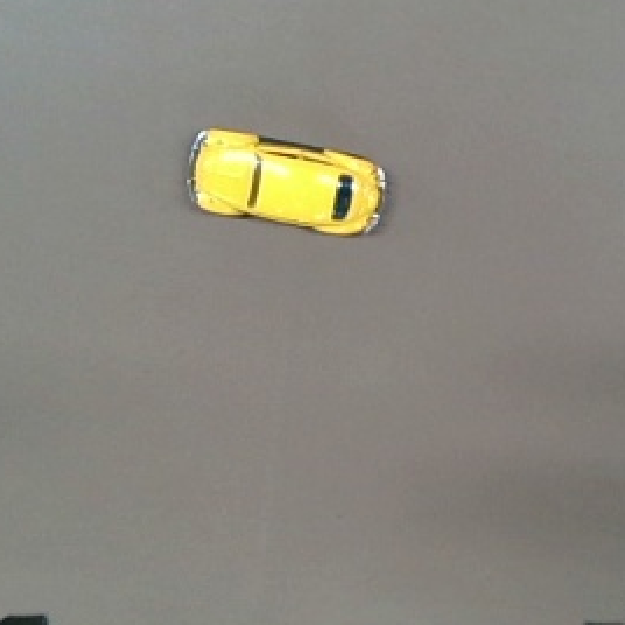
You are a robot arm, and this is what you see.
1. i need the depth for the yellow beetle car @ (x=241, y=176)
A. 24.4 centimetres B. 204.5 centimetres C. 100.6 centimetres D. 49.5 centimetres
D
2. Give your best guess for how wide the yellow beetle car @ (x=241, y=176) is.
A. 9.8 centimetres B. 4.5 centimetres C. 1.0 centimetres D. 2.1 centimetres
B
